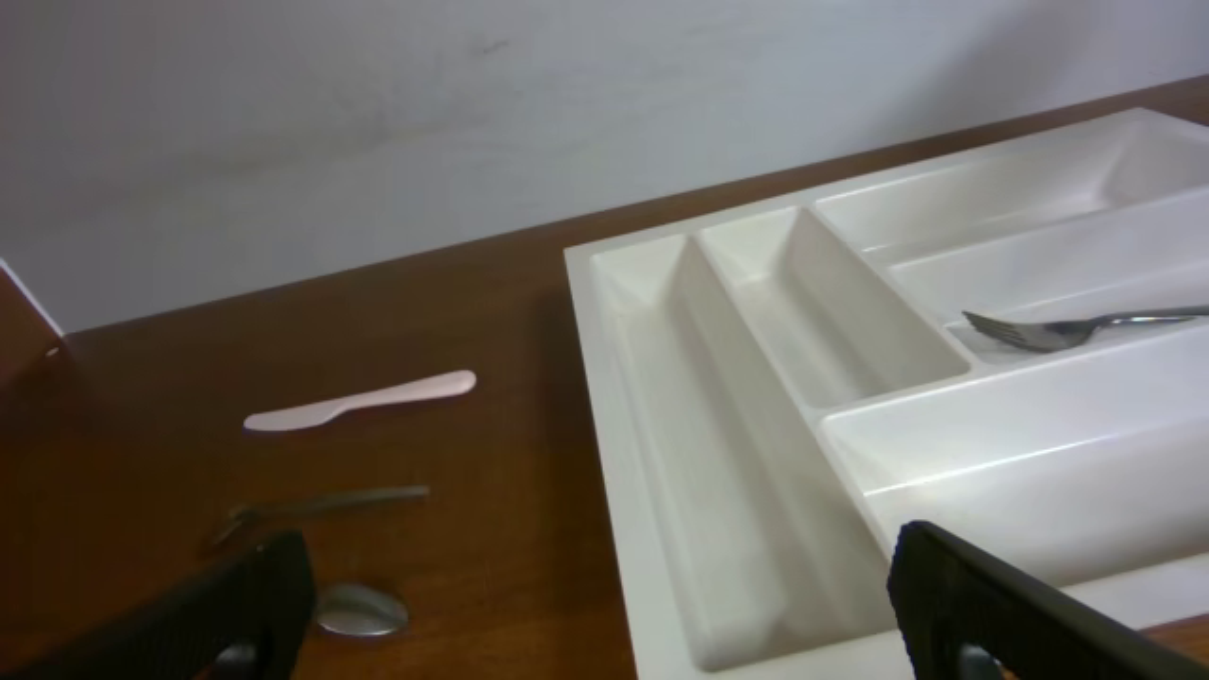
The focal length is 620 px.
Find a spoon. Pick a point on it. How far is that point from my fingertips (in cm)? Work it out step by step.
Where the fingertips would meet: pixel (600, 558), depth ≈ 9.5 cm
Spoon: pixel (359, 612), depth ≈ 28.0 cm
Forward = object depth - fingertip depth = 28.0 - 9.5 = 18.5 cm
Right of the fingertips ≈ -11.2 cm
Down from the fingertips ≈ 9.1 cm
Straight-line distance = √(forward² + right² + down²) = √(18.5² + (-11.2)² + 9.1²) = 23.5 cm
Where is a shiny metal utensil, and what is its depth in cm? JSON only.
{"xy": [1026, 340], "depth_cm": 33.8}
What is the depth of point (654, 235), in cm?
43.6
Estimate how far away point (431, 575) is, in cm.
29.8
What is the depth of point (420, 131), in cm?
55.4
